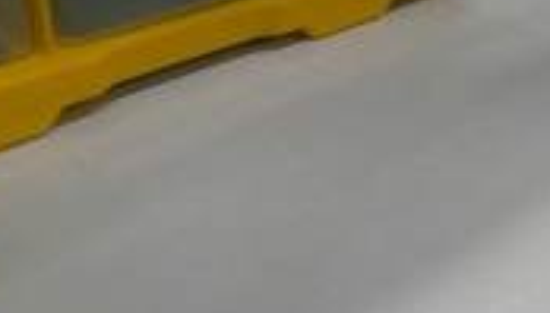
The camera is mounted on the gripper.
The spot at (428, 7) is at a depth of 38.7 centimetres.
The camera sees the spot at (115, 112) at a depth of 27.5 centimetres.
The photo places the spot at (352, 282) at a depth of 20.2 centimetres.
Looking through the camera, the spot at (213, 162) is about 25.0 centimetres away.
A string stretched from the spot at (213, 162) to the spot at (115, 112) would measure 5.1 centimetres.
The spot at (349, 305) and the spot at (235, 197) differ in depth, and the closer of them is the spot at (349, 305).
